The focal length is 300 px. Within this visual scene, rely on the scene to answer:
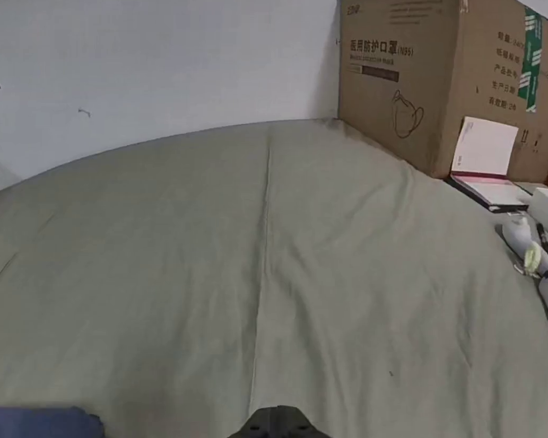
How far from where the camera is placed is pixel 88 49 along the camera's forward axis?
0.808m

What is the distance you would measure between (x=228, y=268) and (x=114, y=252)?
19.3 centimetres

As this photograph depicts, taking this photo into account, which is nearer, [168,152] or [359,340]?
[359,340]

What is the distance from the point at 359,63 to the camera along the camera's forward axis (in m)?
0.902

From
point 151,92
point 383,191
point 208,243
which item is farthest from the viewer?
point 151,92

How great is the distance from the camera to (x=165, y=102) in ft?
3.209

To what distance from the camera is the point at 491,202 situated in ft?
1.710

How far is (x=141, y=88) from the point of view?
93.3 cm

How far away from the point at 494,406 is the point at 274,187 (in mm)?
483

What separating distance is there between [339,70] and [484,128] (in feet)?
2.005

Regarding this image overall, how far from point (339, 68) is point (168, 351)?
1.103 metres

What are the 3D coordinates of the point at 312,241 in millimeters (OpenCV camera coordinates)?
(54, 30, 417)

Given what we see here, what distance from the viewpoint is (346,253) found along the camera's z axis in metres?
0.391

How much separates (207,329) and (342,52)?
1.066 metres

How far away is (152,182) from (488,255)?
663 mm

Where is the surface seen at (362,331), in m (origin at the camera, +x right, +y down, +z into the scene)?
(0.091, 0.110, 0.280)

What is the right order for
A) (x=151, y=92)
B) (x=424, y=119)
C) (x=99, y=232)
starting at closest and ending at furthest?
(x=99, y=232) → (x=424, y=119) → (x=151, y=92)

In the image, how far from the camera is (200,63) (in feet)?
3.097

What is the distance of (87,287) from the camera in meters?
0.355

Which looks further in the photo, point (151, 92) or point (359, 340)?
point (151, 92)

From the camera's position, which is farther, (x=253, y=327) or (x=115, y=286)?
(x=115, y=286)

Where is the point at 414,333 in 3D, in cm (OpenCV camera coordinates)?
(14.7, 11.2, 27.4)

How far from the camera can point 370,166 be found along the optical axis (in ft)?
2.188
